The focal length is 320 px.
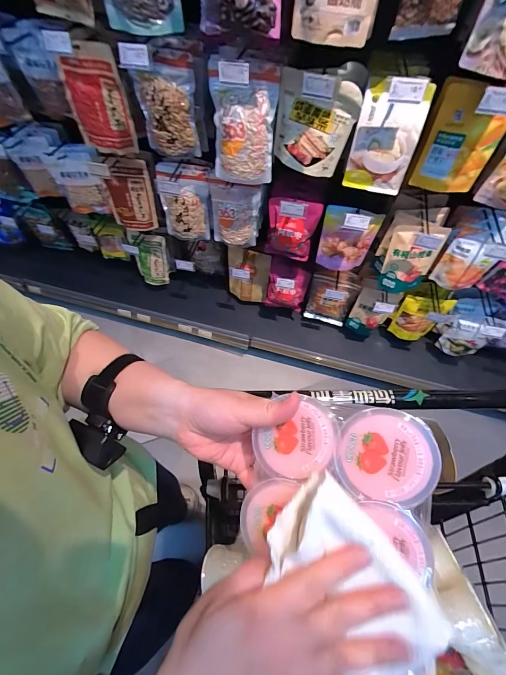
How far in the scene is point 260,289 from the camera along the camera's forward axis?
1.52m

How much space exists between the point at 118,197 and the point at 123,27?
55.5 cm

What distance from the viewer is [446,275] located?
1121 mm

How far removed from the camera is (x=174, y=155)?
1.04 meters

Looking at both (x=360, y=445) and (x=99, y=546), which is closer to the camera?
(x=360, y=445)

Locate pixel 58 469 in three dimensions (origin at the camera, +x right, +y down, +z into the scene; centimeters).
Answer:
(-17.1, 11.6, 27.8)

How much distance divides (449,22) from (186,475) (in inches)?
61.25

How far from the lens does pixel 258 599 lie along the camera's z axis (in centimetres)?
21.0

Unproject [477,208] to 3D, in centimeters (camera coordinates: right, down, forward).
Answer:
(71.6, -41.4, 100.9)

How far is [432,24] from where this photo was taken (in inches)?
24.22

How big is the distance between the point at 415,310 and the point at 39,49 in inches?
61.14

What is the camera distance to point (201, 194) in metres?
1.17

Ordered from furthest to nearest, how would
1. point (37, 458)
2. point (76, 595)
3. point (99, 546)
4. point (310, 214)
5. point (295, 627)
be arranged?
point (310, 214) → point (99, 546) → point (76, 595) → point (37, 458) → point (295, 627)

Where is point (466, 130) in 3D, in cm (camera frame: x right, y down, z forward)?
(51.3, -49.7, 75.7)

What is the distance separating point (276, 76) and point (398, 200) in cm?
57.3

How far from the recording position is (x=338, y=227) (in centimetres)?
103.4

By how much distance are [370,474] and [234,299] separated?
1.47m

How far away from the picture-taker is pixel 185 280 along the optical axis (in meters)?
1.70

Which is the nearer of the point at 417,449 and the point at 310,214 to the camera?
the point at 417,449

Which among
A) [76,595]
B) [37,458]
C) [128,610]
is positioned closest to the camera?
[37,458]

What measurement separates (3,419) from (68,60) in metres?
1.09

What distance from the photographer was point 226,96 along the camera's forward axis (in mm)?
821

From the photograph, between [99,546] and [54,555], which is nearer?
[54,555]
